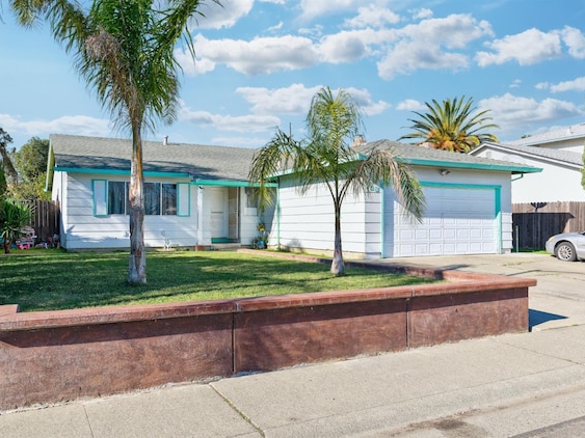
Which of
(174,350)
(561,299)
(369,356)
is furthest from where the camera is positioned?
(561,299)

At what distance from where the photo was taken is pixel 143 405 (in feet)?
14.7

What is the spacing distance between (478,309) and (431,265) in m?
6.38

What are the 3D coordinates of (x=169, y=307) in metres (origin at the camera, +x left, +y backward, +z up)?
(1.18, -4.87, -0.86)

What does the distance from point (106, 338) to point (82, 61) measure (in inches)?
198

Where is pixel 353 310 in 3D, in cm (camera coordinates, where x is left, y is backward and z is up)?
(-71, -588, -107)

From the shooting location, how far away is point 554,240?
53.8ft

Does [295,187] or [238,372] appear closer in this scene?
[238,372]

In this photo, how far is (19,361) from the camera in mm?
4350

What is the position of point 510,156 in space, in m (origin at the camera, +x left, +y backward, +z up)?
(-11.34, -26.38, 3.27)

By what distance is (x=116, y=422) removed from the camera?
4.10 metres

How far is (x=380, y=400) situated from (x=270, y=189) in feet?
48.5

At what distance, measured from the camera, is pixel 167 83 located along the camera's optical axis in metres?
8.27

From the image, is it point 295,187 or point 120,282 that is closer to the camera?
point 120,282

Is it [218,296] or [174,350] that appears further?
[218,296]

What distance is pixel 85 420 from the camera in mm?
4129

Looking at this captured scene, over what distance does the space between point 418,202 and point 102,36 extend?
5.96 m

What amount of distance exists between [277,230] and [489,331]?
12437 millimetres

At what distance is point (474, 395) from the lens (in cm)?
486

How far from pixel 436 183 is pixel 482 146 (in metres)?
14.1

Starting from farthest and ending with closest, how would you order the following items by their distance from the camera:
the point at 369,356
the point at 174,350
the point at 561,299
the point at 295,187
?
the point at 295,187 > the point at 561,299 > the point at 369,356 > the point at 174,350

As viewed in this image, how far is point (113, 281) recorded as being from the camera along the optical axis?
27.5 ft

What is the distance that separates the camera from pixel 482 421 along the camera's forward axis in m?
4.35
